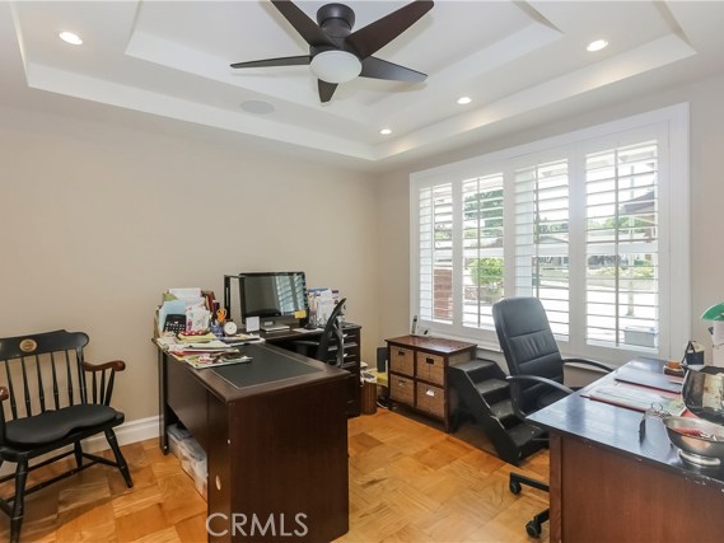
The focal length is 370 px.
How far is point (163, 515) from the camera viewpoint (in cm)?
201

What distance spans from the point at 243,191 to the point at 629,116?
3013 mm

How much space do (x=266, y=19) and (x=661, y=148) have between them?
255 cm

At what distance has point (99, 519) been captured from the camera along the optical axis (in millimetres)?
1953

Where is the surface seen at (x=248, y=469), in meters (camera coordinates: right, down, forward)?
(-0.49, 0.86, 1.59)

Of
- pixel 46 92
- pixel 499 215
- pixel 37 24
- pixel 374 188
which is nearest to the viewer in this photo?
pixel 37 24

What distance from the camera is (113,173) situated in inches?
108

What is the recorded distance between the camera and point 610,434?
132 cm

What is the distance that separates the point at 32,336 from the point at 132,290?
686mm

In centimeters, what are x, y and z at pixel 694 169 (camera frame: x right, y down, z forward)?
(201, -62, 234)

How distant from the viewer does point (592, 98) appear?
2536 millimetres

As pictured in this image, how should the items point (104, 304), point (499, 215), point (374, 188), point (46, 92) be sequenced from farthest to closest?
point (374, 188) → point (499, 215) → point (104, 304) → point (46, 92)

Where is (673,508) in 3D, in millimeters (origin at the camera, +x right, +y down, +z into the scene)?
(945, 720, 1173)

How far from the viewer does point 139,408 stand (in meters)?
2.86

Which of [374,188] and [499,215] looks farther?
[374,188]

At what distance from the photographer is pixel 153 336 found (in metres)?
2.90

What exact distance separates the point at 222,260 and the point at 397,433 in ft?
6.91

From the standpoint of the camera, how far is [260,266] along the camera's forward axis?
3500 millimetres

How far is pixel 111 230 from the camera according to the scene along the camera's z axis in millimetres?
2742

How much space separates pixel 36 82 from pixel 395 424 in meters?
3.50

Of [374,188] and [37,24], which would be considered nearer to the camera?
[37,24]

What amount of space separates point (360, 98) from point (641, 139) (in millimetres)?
2005

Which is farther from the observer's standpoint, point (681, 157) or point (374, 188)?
point (374, 188)
